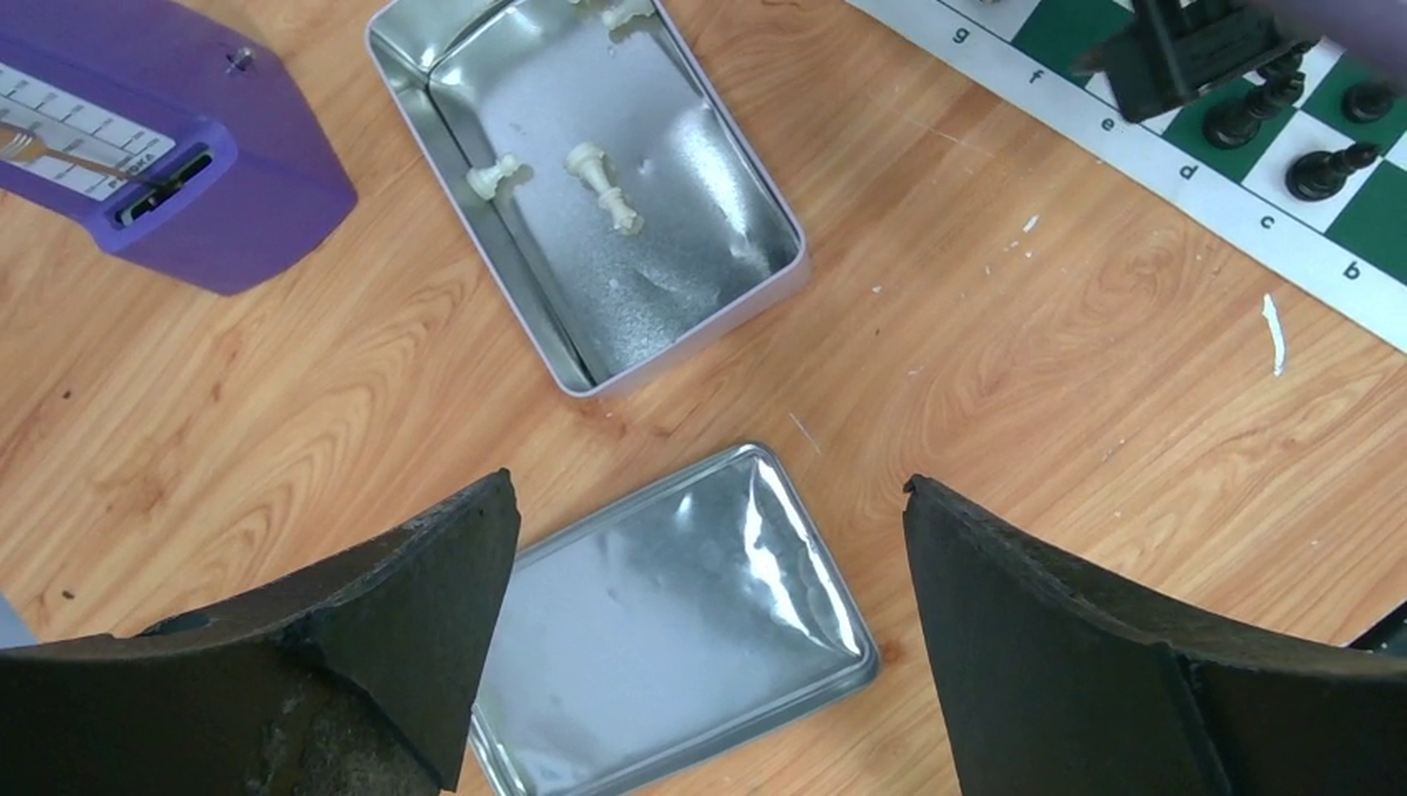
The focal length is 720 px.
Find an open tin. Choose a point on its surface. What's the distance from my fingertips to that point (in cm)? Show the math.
Where the fingertips would meet: at (709, 489), depth ≈ 14.9 cm
Open tin: at (755, 199), depth ≈ 32.6 cm
Ahead = object depth − fingertip depth = 32.6 − 14.9 = 17.7 cm
Right of the fingertips ≈ 1.9 cm
Down from the fingertips ≈ -11.0 cm
Straight-line distance = √(ahead² + right² + down²) = √(17.7² + 1.9² + (-11.0)²) = 20.9 cm
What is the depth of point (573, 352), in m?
0.335
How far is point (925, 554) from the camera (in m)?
0.135
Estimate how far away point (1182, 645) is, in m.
0.067
